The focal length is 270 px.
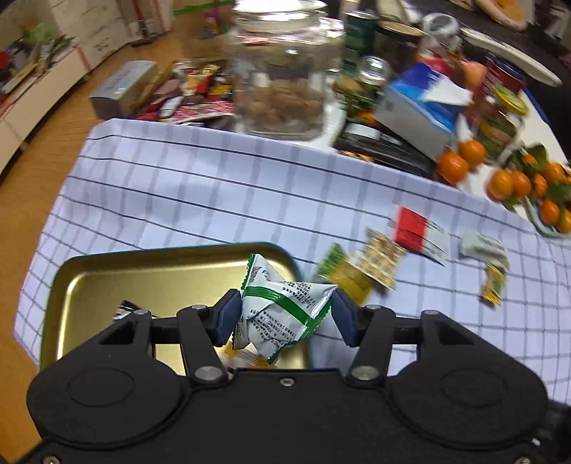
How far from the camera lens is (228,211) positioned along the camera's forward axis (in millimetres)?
295

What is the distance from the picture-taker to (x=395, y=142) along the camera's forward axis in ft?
1.018

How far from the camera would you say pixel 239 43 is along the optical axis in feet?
0.783

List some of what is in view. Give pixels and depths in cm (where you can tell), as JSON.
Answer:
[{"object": "glass jar", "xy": [281, 74]}, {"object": "blue box", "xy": [417, 106], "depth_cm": 25.9}, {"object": "gold tin tray", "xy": [142, 275], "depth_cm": 26.4}, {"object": "small wrapped sweet", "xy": [123, 308]}]

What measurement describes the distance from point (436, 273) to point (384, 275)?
75 millimetres

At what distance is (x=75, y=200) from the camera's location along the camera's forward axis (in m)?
0.306

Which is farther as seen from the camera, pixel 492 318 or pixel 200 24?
pixel 200 24

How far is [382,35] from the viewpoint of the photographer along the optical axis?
330mm

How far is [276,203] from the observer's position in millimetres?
294

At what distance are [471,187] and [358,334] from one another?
303 millimetres

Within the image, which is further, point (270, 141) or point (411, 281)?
point (270, 141)

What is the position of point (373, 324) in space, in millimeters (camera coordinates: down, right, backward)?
(32, 30, -86)

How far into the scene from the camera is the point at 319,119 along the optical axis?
341 millimetres

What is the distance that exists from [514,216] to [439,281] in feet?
0.539

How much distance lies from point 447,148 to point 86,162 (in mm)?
506

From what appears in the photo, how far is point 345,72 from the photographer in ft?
1.218

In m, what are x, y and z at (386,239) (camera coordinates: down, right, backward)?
(0.007, 0.099, -0.257)

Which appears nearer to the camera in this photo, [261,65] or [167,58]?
[261,65]
